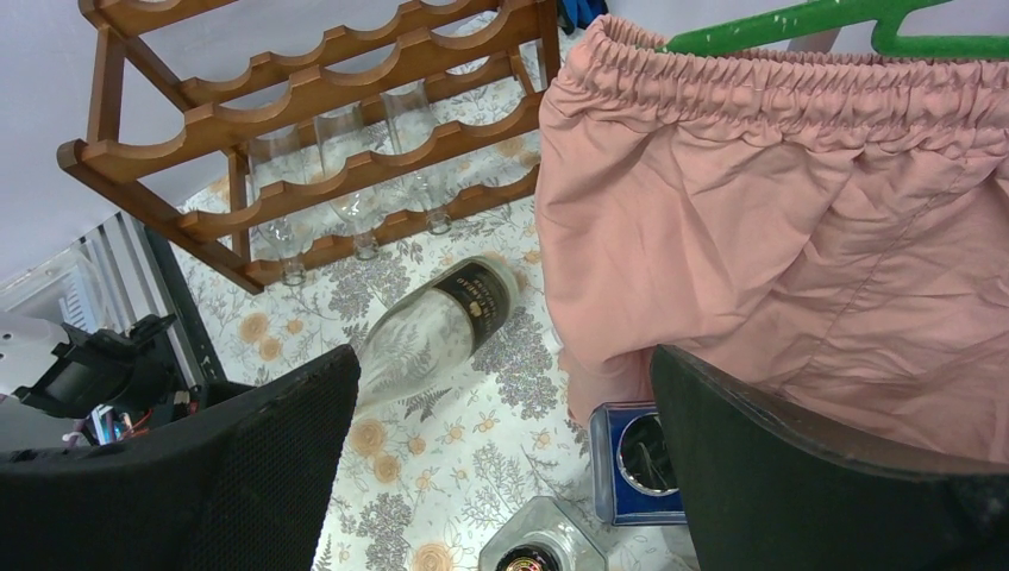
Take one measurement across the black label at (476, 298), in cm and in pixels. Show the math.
Actual size ≈ 7.8 cm
Endpoints: (457, 269), (497, 329)
Size in pixels = √((497 − 457)² + (329 − 269)²) = 72 px
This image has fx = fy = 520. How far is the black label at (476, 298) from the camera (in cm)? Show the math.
Distance from the camera = focal length × actual size ÷ size in pixels = 520 × 7.8 ÷ 72 = 56.3 cm
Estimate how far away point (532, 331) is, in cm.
58.3
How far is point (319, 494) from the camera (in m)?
0.120
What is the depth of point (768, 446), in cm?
8.5
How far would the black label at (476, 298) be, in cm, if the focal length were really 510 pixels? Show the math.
Distance from the camera = focal length × actual size ÷ size in pixels = 510 × 7.8 ÷ 72 = 55.2 cm
